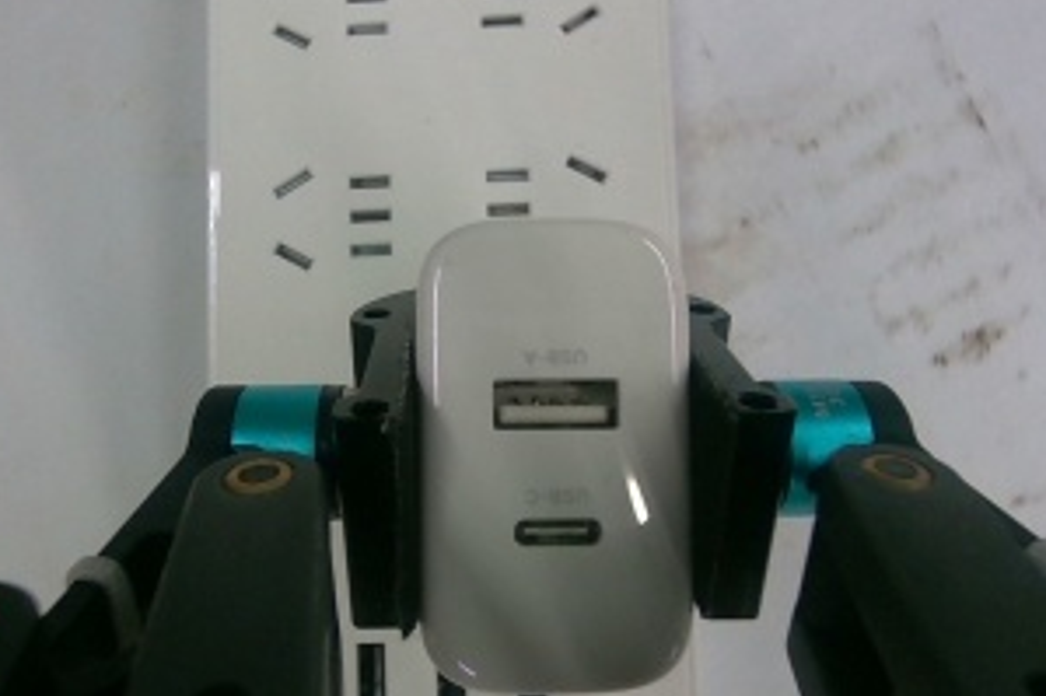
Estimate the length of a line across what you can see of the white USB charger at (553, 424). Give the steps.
Actual span ~ 5.8 cm
Edge pixels: (551, 221), (557, 689)
Apparent span = sqrt((557 - 551)**2 + (689 - 221)**2) = 468 px
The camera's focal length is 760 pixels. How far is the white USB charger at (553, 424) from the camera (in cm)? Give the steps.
Depth = focal length * actual span / apparent span = 760 * 5.8 / 468 = 9.4 cm
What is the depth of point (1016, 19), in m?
0.16
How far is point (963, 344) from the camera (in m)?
0.16
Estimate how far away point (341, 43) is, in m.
0.14
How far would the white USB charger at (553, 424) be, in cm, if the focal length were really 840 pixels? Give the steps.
Depth = focal length * actual span / apparent span = 840 * 5.8 / 468 = 10.4 cm
